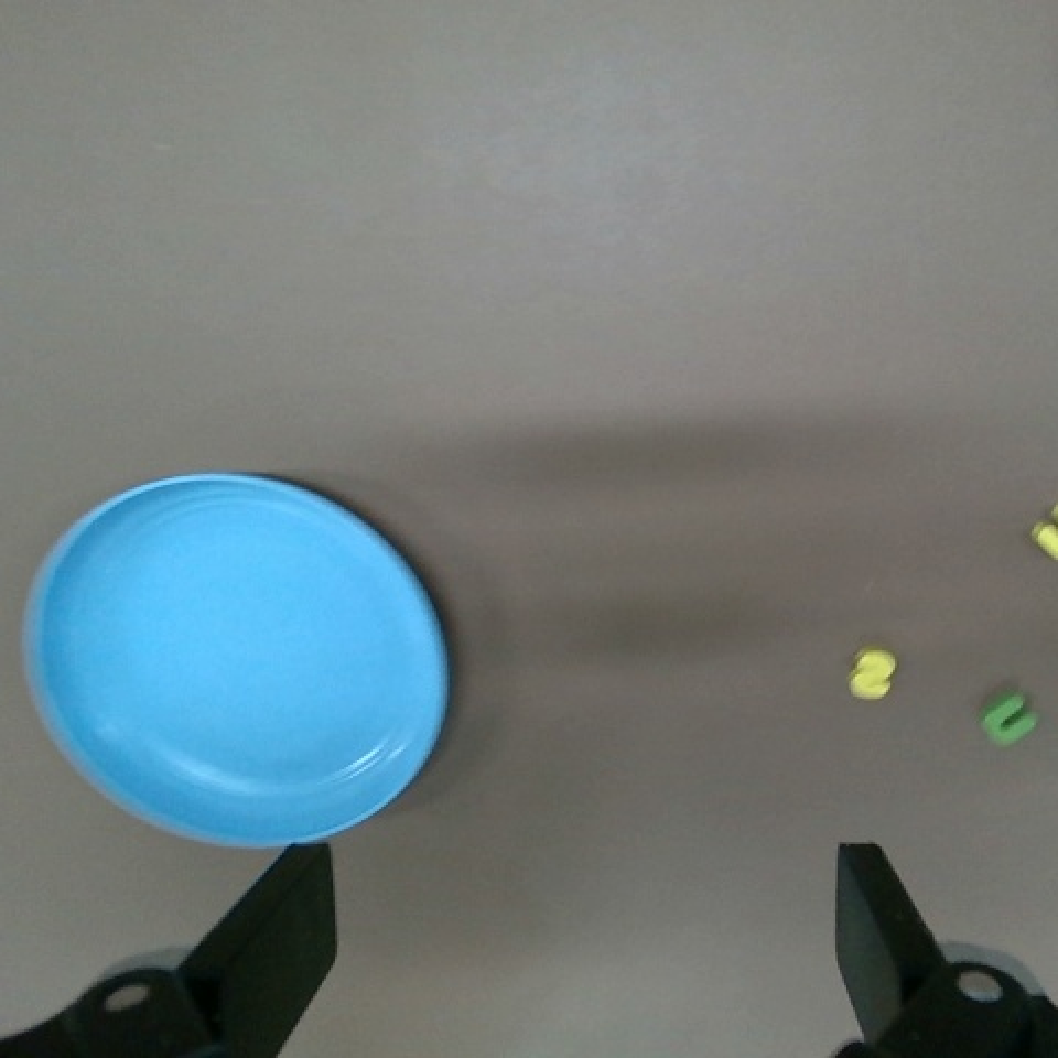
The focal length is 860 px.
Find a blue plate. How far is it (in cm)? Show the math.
Pixel: (234, 651)
Edges: (27, 660), (446, 660)
Size in pixels = 446 - 27 = 419 px
Physical size: about 20.0 cm
Distance from the camera = focal length * physical size / size in pixels = 860 * 20.0 / 419 = 41.1 cm
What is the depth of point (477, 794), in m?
0.46
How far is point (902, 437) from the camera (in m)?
0.42
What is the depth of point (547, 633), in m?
0.44
